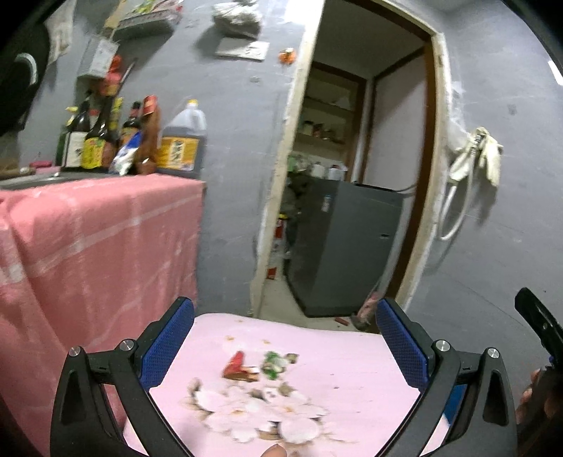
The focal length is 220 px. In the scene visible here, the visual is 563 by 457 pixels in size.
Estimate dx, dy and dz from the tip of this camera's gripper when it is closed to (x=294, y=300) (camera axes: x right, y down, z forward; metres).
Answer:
(0.085, 0.412, 1.351)

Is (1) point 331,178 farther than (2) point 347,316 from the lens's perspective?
Yes

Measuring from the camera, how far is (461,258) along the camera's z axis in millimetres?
706

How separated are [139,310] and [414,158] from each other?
4.897ft

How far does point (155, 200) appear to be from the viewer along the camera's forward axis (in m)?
0.27

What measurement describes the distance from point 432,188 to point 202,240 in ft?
3.23

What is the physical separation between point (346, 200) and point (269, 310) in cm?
80.7

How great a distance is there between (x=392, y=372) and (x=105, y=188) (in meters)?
0.50

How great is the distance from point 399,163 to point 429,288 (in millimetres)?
876

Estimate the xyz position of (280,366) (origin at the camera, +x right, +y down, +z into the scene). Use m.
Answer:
(-0.004, 0.196, 0.283)

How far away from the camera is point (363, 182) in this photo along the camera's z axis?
180.2 cm

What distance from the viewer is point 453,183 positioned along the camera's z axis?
0.65 meters

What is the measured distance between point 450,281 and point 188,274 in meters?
1.05

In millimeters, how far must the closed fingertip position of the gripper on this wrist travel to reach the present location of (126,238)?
194

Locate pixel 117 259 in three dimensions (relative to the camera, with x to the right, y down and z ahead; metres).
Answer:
(-0.180, 0.024, 0.183)

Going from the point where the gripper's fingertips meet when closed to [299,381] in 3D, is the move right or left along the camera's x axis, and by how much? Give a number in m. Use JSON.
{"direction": "right", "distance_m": 0.027}

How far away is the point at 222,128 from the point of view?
60.2 centimetres

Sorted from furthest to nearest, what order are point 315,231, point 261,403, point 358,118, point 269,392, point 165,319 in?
point 358,118, point 315,231, point 269,392, point 261,403, point 165,319

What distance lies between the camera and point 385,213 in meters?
1.18

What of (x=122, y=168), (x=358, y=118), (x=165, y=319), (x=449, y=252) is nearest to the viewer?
(x=165, y=319)

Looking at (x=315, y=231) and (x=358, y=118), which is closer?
(x=315, y=231)

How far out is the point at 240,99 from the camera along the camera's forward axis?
0.58 m

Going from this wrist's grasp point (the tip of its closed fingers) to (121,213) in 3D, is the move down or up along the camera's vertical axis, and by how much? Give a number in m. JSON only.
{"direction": "up", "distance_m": 0.060}

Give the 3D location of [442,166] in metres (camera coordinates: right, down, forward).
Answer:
(0.720, -0.320, 0.740)

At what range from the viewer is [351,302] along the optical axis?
130.2 centimetres

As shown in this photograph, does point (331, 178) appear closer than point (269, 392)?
No

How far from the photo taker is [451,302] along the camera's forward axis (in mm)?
714
